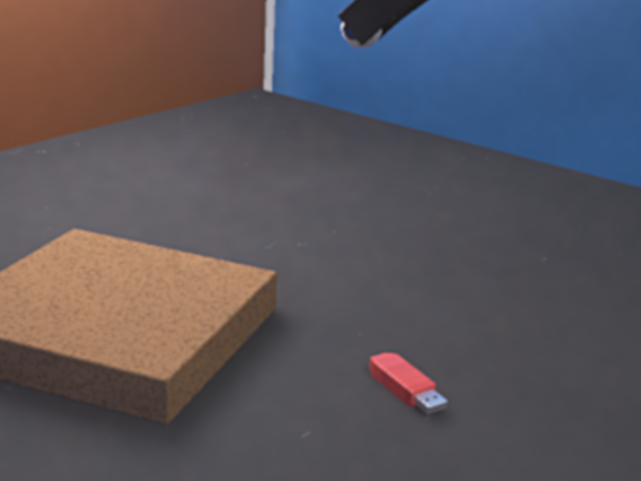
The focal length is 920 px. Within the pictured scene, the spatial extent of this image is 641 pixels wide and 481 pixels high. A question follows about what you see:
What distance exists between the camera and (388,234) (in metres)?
0.668

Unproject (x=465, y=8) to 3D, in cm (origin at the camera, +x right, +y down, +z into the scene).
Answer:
(14.3, -22.8, 90.9)

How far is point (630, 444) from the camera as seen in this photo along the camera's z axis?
1.450 ft

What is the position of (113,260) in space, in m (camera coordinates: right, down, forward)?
(-0.121, 0.012, 0.543)

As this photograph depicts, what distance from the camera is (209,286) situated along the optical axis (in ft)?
1.699

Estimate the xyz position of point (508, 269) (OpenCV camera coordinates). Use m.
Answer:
(0.129, 0.020, 0.624)

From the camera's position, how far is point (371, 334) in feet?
1.738

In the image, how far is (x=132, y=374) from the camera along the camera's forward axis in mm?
432

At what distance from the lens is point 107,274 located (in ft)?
1.724

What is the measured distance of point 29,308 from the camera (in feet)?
1.584

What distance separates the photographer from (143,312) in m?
0.487

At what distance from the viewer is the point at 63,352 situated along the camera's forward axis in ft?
1.458
